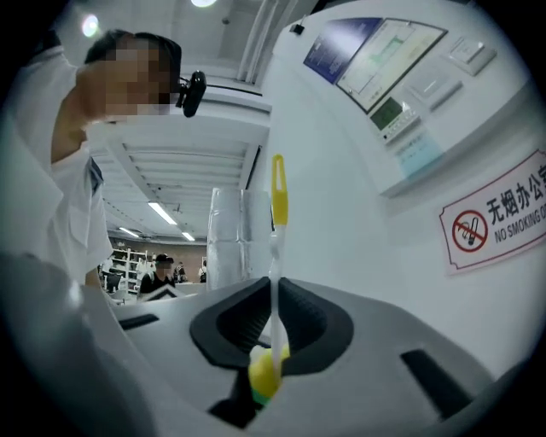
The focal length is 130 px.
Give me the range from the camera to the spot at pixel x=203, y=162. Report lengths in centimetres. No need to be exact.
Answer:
From where the picture was taken, the spot at pixel x=203, y=162 is about 171 cm away.
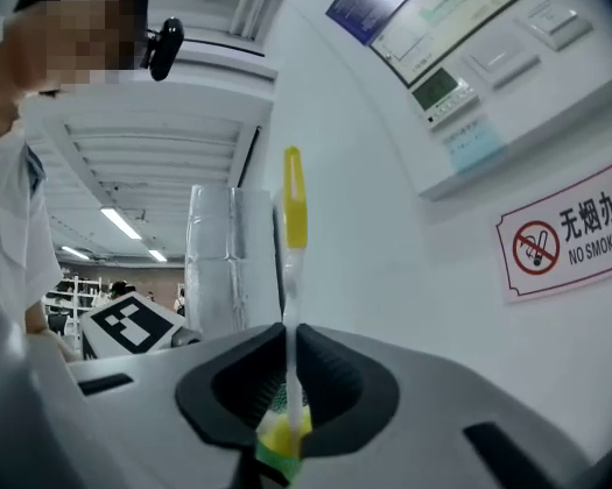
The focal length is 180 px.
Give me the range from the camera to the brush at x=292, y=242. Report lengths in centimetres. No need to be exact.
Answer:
From where the picture was taken, the brush at x=292, y=242 is about 13 cm away.
